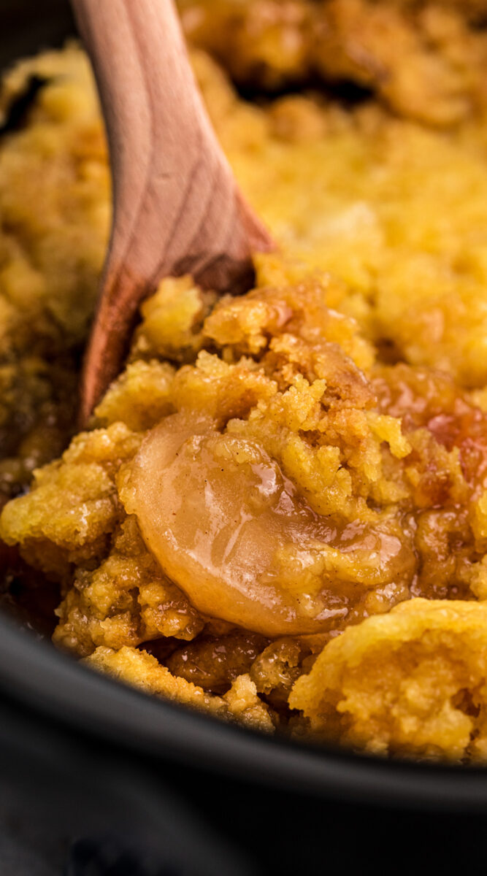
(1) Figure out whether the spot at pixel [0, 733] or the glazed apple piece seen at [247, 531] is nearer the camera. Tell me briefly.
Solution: That's the spot at pixel [0, 733].
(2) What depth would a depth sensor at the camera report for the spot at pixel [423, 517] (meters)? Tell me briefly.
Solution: I'd estimate 0.248 m.
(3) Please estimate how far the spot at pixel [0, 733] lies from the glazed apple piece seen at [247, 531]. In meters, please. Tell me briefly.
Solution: Roughly 0.069 m in a straight line.
